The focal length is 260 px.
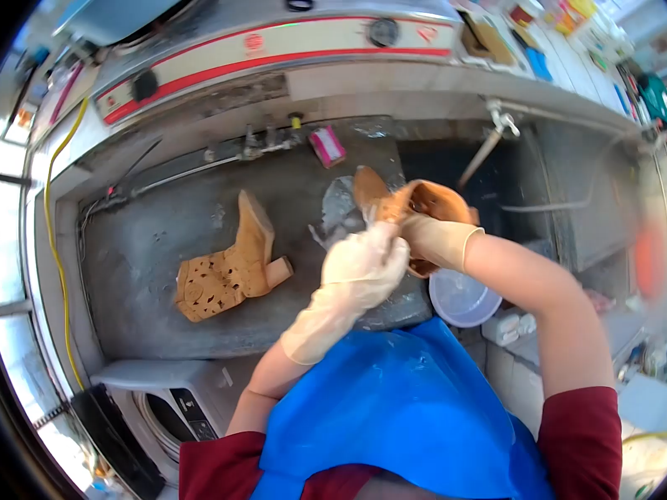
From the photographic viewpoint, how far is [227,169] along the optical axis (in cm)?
68.2

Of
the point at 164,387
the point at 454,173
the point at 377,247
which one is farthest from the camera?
the point at 454,173

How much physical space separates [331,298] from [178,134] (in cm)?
58.2

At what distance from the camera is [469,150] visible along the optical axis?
0.908 meters

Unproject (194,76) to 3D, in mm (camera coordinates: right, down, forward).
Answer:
(-241, -284, 310)

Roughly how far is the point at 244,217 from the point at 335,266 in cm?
37.9

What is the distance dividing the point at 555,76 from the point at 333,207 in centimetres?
74.8

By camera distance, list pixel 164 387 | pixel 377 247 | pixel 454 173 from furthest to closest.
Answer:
pixel 454 173, pixel 164 387, pixel 377 247

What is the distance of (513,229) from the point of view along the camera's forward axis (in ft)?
3.118

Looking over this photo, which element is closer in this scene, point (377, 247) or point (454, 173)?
point (377, 247)

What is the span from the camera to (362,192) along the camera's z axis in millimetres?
621

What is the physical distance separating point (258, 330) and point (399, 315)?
38.9 centimetres

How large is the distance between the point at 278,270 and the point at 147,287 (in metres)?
0.495

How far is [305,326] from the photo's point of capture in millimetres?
301

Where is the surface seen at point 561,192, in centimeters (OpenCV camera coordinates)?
(88.9, -22.0, 69.4)

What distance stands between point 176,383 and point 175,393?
28 mm

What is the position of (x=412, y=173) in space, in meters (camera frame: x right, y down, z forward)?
(0.441, -0.431, 1.355)

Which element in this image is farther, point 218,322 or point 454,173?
point 454,173

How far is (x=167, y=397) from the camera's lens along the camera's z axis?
490mm

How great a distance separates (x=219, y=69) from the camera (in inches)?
12.37

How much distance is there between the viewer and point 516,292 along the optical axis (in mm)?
220

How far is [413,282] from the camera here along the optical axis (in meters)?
0.675
